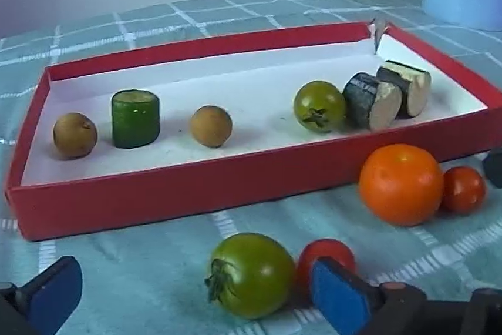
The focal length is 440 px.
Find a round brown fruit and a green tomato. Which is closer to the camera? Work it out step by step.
Round brown fruit: at (74, 131), depth: about 27.1 cm
Green tomato: at (250, 279), depth: about 15.3 cm
Compare the depths: 15.3 < 27.1
Closer: green tomato
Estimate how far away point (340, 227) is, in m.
0.205
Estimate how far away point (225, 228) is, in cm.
21.3
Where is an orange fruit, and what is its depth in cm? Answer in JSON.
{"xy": [400, 178], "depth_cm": 18.8}
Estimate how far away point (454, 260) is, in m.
0.175
